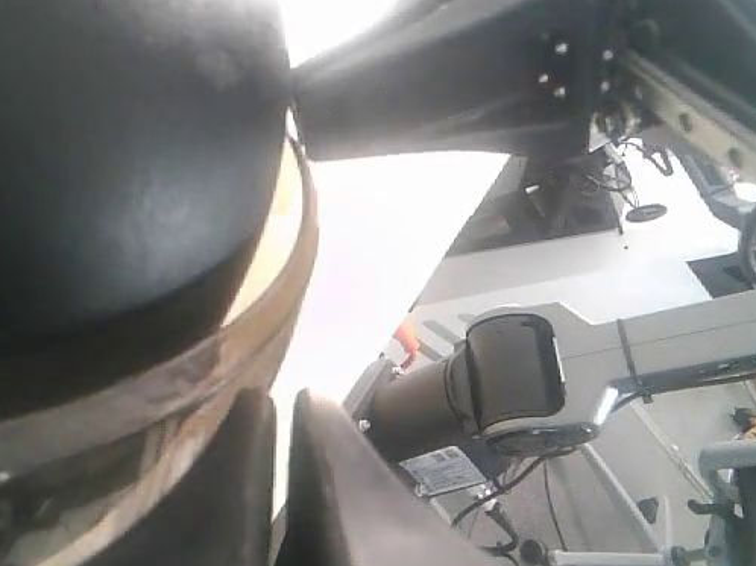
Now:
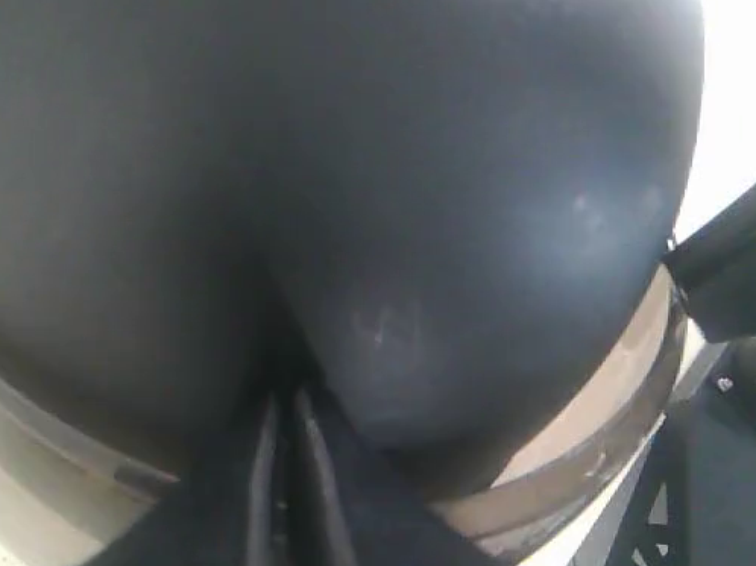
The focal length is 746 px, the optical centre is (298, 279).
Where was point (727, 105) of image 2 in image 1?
[373, 184]
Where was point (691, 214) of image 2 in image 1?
[340, 274]
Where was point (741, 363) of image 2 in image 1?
[375, 408]
